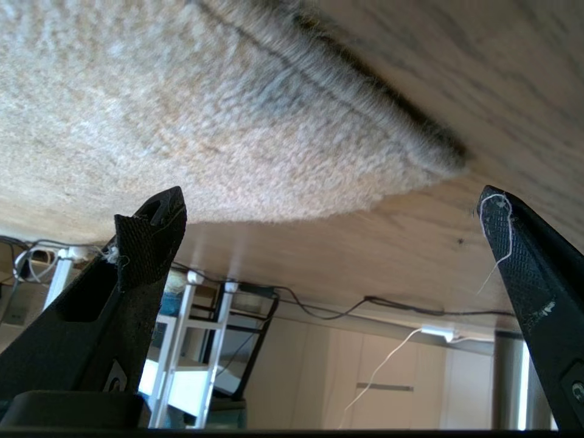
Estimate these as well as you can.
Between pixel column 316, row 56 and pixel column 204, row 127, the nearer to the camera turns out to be pixel column 316, row 56.
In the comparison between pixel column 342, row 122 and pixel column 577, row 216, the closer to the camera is pixel column 342, row 122.
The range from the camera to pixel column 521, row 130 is 16.9 cm.
